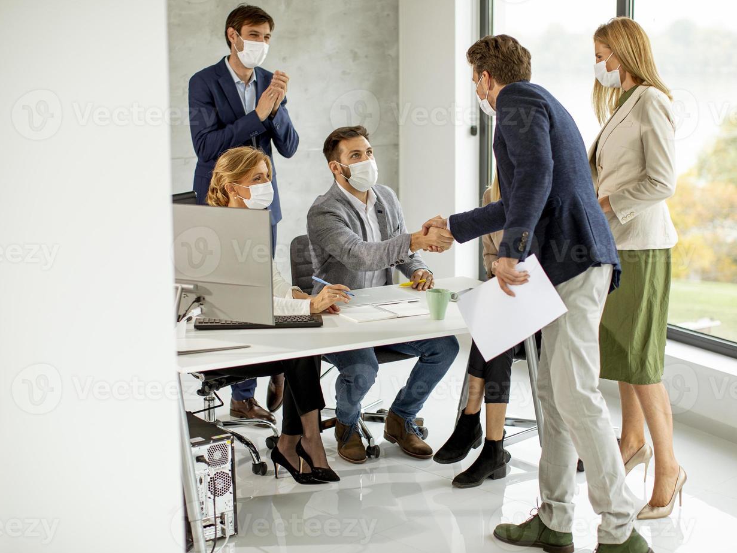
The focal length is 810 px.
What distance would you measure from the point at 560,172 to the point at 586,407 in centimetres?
67

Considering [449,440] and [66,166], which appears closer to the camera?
[66,166]

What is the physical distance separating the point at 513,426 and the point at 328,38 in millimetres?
2788

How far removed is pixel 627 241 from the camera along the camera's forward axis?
2.74 meters

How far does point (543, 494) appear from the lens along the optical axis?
8.37 ft

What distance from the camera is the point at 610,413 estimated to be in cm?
384

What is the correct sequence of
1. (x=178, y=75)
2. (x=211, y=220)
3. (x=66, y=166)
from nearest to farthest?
(x=66, y=166)
(x=211, y=220)
(x=178, y=75)

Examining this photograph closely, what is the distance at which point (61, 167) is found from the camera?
146 centimetres

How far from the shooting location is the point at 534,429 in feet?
11.0

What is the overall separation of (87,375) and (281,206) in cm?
359

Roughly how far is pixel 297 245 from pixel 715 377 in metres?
1.90

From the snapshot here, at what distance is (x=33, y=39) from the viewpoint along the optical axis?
1418 millimetres

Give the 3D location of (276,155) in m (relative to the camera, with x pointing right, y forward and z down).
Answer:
(-0.58, 5.09, -0.76)

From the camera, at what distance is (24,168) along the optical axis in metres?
1.46

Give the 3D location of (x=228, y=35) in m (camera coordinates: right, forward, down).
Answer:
(-0.63, 3.64, -1.09)

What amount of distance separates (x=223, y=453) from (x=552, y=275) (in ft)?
3.84

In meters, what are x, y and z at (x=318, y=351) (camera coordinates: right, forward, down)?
(-0.15, 2.40, 0.22)

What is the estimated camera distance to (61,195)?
146 cm

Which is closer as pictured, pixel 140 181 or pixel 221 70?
pixel 140 181

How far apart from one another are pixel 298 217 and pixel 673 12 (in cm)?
249

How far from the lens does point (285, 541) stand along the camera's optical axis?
8.74 feet

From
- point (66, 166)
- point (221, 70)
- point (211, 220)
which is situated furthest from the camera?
point (221, 70)

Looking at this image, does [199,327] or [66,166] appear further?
[199,327]
